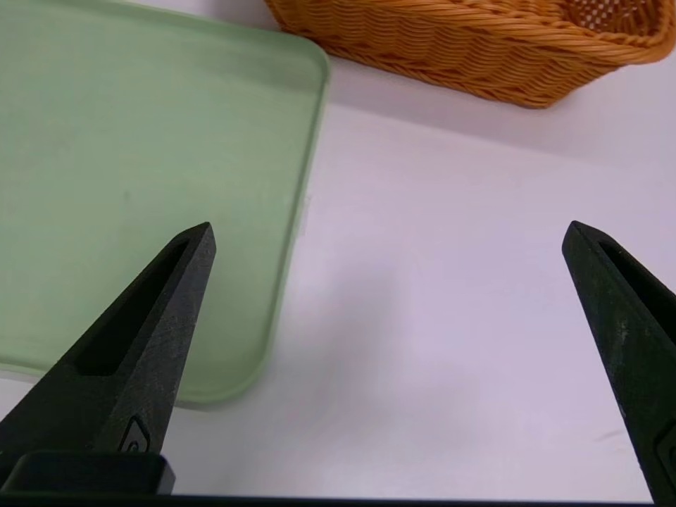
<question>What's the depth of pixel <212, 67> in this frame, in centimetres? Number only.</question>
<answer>34.2</answer>
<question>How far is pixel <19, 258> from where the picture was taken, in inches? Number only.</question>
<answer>10.5</answer>
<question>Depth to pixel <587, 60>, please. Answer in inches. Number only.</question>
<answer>10.9</answer>
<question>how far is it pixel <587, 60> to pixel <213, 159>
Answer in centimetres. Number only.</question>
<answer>24.5</answer>
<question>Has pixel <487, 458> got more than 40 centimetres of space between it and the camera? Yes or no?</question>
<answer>no</answer>
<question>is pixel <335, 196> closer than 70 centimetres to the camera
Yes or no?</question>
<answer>yes</answer>
